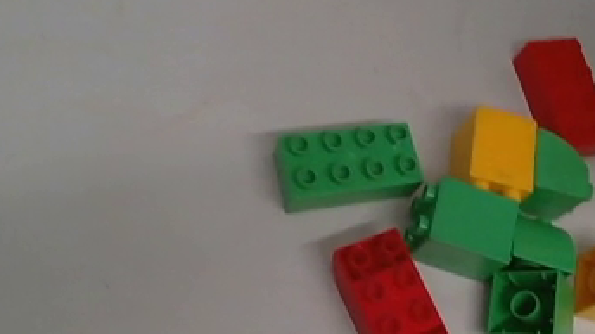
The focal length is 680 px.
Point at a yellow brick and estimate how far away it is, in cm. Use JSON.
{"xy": [495, 142], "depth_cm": 31.7}
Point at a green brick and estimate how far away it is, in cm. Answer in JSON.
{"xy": [367, 163], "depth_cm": 30.7}
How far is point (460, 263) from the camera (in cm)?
31.1
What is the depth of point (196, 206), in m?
0.305
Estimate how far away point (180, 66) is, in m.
0.325
